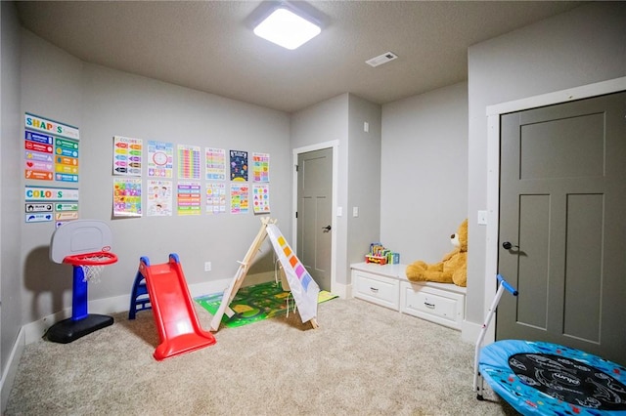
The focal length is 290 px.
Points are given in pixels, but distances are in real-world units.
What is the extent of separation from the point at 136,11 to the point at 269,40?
3.21 feet

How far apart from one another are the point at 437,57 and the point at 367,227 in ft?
6.94

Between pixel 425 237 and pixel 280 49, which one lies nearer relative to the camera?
pixel 280 49

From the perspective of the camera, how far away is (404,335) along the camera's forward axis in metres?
2.66

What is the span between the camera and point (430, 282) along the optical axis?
301 centimetres

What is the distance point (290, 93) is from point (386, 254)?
8.01 feet

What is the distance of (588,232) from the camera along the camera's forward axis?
6.63 feet

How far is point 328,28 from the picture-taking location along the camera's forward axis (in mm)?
2330

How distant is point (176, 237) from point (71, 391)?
1877 millimetres

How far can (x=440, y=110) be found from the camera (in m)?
3.49

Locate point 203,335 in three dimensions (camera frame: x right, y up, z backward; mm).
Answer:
(-918, -1075, -2439)

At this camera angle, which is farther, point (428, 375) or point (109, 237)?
point (109, 237)

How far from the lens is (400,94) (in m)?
3.71

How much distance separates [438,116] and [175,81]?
10.4 ft

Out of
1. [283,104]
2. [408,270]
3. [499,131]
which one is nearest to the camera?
[499,131]

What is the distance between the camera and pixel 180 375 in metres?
2.00

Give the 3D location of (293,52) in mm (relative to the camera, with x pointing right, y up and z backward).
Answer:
(-177, 1448, -2689)

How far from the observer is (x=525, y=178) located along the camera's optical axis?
2268mm

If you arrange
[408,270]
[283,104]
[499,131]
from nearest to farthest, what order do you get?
[499,131] < [408,270] < [283,104]

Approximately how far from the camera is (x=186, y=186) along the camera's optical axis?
3.55 metres

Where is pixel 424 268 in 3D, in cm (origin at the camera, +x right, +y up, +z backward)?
(120, -65, -314)

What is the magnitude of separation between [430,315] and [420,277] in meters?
0.39
